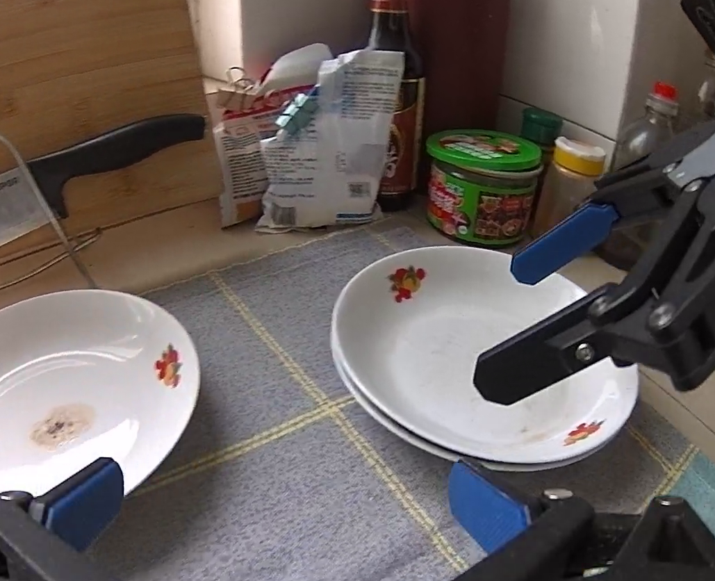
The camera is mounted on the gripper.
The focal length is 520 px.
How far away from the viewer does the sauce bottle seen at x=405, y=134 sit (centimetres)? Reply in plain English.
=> Somewhere near 44.9 centimeters.
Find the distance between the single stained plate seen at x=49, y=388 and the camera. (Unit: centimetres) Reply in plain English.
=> It's roughly 26.2 centimeters from the lens.
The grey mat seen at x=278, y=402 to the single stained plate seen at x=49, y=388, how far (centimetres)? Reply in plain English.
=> ~13.8 centimeters
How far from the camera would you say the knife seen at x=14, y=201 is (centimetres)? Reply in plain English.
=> It's about 28.9 centimeters away.
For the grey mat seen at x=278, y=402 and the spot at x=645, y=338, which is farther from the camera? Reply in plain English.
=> The grey mat seen at x=278, y=402, it's more distant.
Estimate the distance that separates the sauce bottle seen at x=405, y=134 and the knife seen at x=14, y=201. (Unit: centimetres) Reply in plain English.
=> roughly 32.3 centimeters
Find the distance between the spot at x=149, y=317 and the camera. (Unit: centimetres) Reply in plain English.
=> I'd say 29.0 centimeters.
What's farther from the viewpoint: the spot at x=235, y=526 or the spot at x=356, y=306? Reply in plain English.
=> the spot at x=356, y=306
